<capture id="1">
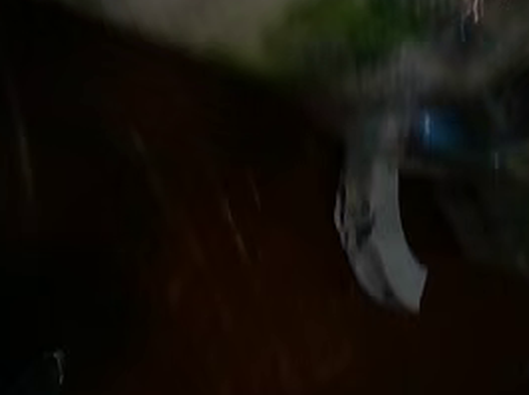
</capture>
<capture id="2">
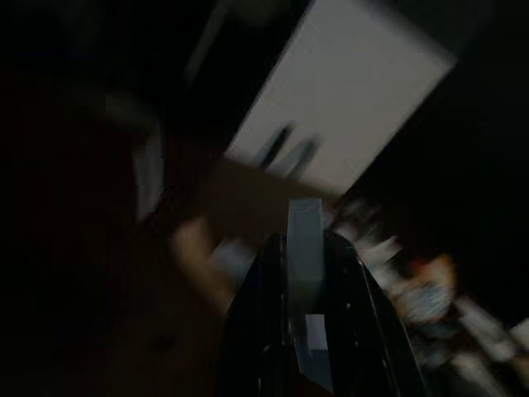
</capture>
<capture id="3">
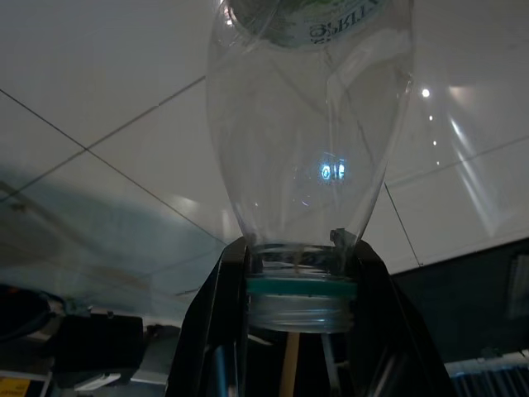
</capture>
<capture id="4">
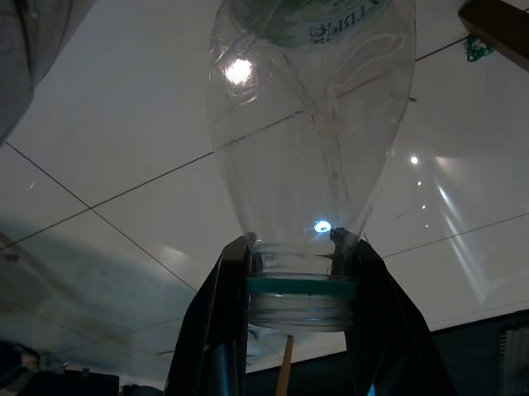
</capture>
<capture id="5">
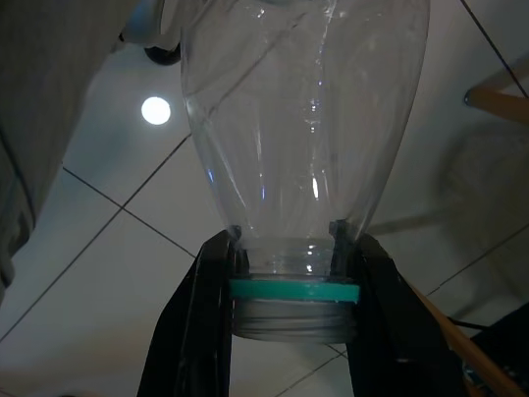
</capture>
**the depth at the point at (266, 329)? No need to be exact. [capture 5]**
9 centimeters

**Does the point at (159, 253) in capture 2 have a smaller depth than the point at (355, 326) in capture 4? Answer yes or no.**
No

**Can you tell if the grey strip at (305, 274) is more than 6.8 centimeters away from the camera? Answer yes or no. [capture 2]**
Yes

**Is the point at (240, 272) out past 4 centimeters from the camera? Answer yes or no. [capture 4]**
Yes

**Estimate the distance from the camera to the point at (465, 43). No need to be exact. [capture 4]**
60 centimeters

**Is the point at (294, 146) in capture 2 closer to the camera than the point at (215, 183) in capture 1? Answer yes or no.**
No

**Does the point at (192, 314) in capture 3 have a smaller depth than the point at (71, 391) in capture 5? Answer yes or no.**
Yes

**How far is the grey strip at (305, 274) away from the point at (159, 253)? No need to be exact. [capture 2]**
27 centimeters

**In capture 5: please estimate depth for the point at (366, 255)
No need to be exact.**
9 centimeters

